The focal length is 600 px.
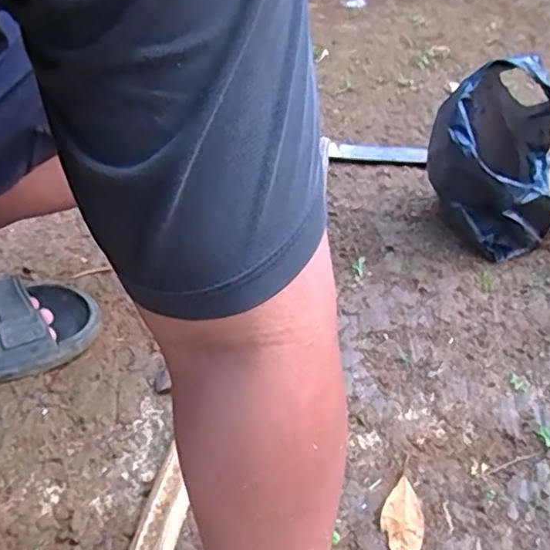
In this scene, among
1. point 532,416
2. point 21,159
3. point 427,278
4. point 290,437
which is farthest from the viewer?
point 427,278

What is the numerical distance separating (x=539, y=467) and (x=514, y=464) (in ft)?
0.074

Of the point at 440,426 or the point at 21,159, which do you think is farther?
the point at 440,426

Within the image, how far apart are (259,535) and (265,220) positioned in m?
0.157

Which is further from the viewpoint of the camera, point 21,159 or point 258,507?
point 21,159

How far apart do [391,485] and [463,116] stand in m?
0.415

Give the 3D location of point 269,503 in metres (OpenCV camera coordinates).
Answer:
(-0.002, 0.106, 0.274)

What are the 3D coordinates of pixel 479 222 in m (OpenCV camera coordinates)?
(0.253, -0.063, 0.728)

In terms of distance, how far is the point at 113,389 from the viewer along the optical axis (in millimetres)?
627

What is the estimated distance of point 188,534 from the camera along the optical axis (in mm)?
510

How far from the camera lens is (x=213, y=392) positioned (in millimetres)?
268

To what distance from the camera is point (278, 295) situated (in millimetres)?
244

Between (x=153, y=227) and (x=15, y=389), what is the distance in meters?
0.483

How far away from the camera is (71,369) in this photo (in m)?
0.648

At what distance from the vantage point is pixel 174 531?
0.496 meters

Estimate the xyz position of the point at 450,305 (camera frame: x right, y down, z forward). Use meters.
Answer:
(0.207, 0.036, 0.691)

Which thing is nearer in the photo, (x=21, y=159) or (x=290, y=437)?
(x=290, y=437)

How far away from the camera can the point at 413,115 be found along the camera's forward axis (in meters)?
1.034

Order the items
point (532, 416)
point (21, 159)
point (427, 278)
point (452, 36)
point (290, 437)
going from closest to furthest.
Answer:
point (290, 437)
point (21, 159)
point (532, 416)
point (427, 278)
point (452, 36)

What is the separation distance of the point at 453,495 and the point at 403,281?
11.05 inches

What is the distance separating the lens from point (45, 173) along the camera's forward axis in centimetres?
51.7

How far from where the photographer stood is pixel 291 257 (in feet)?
0.797

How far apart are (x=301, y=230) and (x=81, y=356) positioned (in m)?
0.477
